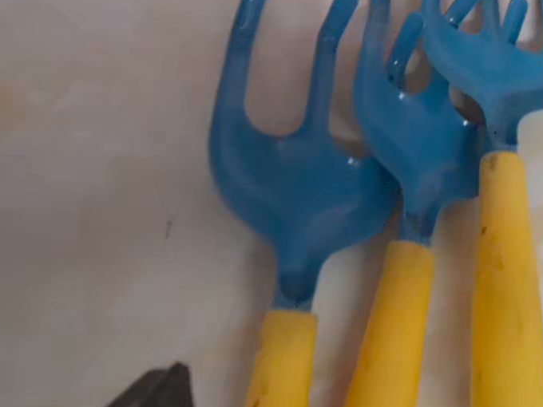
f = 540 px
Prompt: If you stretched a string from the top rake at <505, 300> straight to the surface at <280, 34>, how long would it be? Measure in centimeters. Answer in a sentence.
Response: The estimated distance from the surface at <280, 34> to the top rake at <505, 300> is 13.0cm.

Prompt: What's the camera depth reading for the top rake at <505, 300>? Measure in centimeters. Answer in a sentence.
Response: The top rake at <505, 300> appears at a camera distance of 17.4cm.

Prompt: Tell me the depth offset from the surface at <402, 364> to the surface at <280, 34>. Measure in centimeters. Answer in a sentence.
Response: The camera's distance to the surface at <280, 34> is greater than its distance to the surface at <402, 364> by 4.3cm.

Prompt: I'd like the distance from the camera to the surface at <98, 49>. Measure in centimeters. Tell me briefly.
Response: The surface at <98, 49> sits 21.5cm from the camera.

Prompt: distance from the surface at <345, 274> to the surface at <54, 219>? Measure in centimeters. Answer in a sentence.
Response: The surface at <54, 219> lies at a distance from the surface at <345, 274> of about 9.7cm.

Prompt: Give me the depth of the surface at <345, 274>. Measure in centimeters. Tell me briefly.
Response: Measured from the camera, the surface at <345, 274> is 20.5cm away.

